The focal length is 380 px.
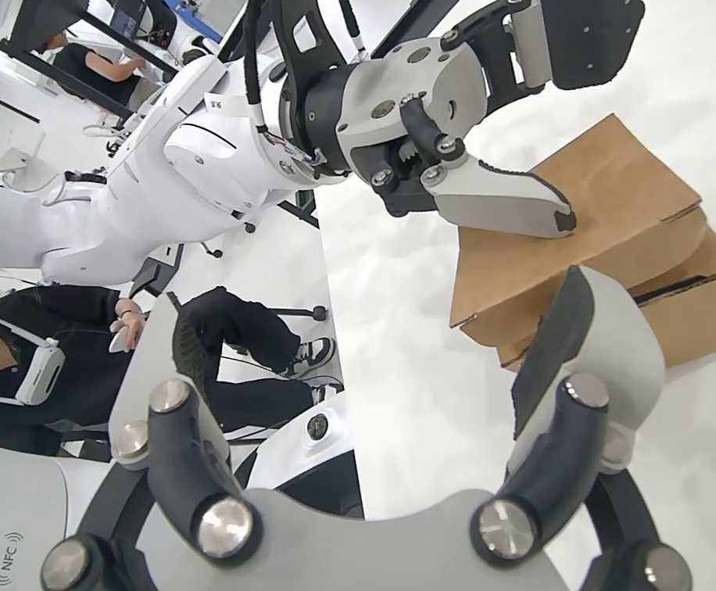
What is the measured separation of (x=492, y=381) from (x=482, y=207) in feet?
0.476

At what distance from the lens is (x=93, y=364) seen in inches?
37.35

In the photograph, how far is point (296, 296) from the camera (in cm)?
164.3

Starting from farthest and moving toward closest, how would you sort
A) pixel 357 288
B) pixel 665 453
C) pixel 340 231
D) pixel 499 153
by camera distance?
1. pixel 340 231
2. pixel 357 288
3. pixel 499 153
4. pixel 665 453

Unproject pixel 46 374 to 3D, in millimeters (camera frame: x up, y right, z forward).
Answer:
(-175, -683, 856)

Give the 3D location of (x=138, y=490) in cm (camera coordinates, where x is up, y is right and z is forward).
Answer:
(-4.0, -4.5, 8.2)

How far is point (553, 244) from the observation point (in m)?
0.139

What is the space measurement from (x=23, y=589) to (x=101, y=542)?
0.355m

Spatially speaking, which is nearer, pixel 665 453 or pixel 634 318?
pixel 634 318

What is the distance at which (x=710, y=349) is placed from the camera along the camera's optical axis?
0.160 m

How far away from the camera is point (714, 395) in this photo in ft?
0.526

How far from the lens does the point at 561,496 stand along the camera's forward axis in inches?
2.53

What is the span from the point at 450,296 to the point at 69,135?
481.3 centimetres

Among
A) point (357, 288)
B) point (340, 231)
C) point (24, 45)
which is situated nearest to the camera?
point (357, 288)

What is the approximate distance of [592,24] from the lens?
0.458 feet

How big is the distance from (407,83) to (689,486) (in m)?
0.217

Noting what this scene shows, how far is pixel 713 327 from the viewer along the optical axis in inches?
5.78

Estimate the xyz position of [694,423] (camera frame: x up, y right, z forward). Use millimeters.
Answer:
(-60, 151, 163)

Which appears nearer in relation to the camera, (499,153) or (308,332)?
(499,153)

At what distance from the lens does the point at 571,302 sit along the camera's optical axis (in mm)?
93

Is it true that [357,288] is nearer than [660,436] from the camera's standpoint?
No

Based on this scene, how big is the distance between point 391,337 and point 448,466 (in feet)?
0.359

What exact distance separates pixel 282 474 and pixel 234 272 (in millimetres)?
1667
